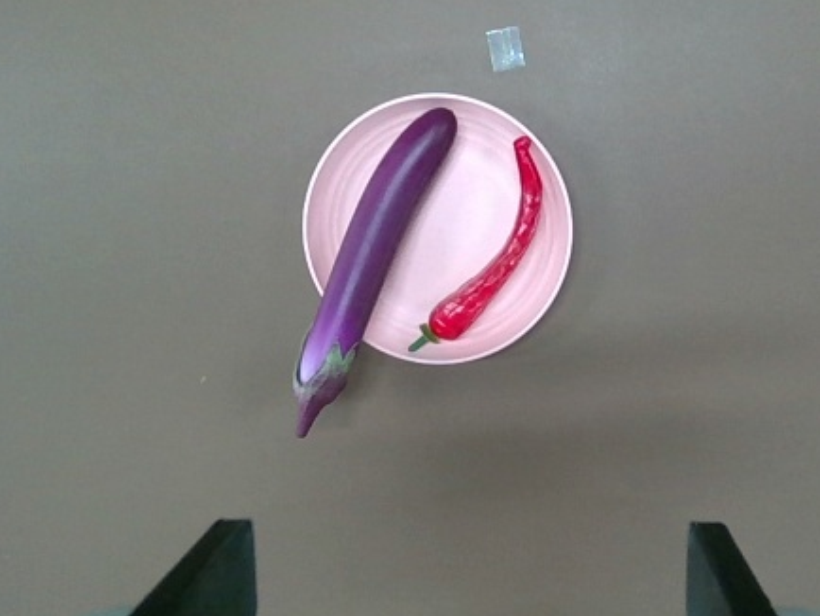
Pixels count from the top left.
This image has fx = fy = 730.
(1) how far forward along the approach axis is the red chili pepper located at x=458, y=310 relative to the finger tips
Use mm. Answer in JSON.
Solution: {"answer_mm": 374}
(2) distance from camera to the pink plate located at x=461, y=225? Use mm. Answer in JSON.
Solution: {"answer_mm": 550}
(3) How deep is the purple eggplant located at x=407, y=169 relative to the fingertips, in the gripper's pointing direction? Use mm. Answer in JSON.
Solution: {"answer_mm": 359}
